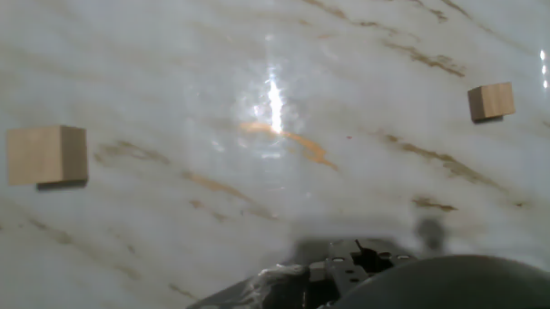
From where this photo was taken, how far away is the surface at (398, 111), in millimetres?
Approximately 307 mm
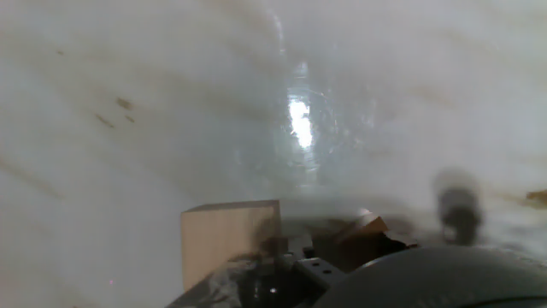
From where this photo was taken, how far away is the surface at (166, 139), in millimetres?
Approximately 278 mm
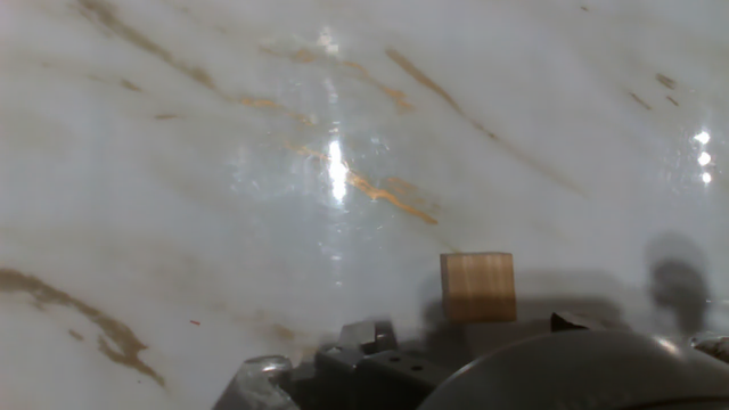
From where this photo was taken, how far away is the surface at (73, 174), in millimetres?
Approximately 266 mm
